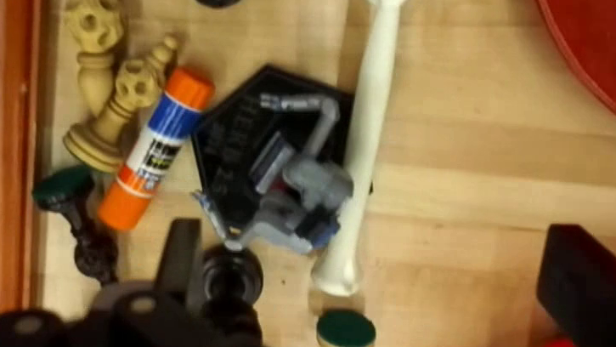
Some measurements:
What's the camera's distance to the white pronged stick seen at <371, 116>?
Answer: About 265mm
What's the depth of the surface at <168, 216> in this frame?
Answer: About 304mm
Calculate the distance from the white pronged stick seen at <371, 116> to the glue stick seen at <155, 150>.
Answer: About 95mm
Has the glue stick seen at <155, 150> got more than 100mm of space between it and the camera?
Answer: Yes
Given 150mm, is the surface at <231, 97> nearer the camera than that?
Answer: No
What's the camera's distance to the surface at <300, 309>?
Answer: About 327mm
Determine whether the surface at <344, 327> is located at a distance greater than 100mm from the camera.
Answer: Yes
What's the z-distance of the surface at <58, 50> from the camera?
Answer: About 272mm
